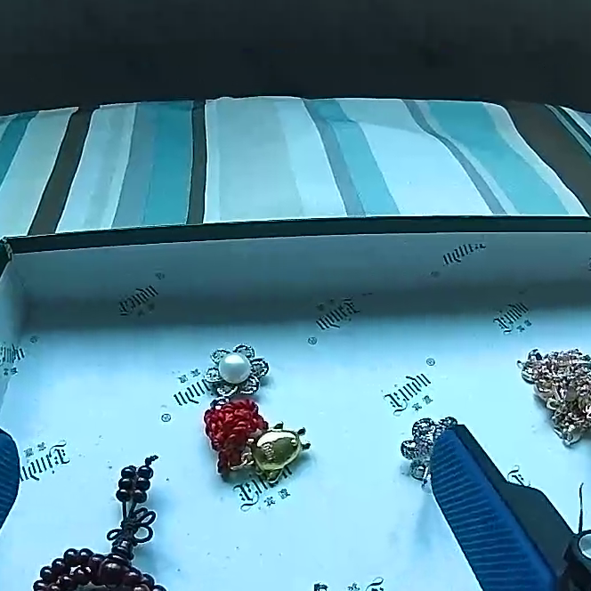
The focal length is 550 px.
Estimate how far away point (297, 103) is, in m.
0.345
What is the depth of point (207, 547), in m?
0.144
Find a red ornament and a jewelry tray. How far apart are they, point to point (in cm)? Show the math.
Red ornament: pixel (233, 420), depth ≈ 16.4 cm
Jewelry tray: pixel (382, 324), depth ≈ 19.8 cm
Offset in the image plane ≈ 6.2 cm
Depth offset = 19.8 − 16.4 = 3.4 cm
Straight-line distance = √(offset in the image plane² + depth offset²) = √(6.2² + 3.4²) = 7.1 cm
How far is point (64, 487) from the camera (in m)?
0.160
